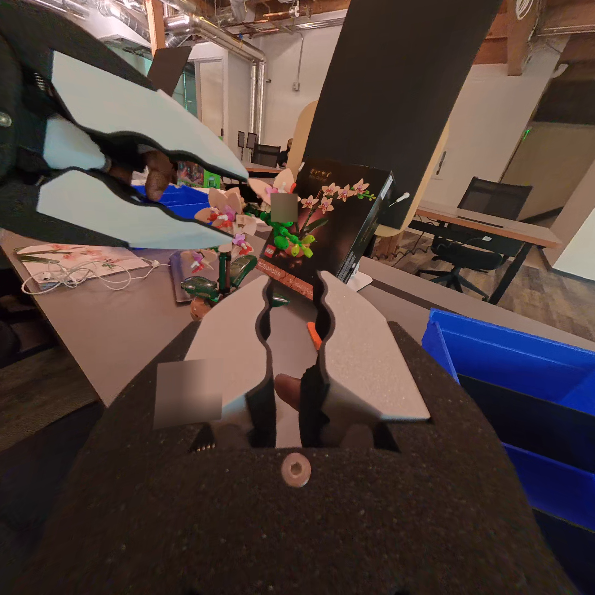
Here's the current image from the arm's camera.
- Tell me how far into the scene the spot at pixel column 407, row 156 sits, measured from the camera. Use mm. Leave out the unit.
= 466
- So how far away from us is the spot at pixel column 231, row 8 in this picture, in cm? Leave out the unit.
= 398.1
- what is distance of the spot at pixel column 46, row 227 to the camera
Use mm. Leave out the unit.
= 125
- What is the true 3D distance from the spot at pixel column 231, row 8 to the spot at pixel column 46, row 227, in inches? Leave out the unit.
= 238.5
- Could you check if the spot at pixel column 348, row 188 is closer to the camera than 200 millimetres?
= No
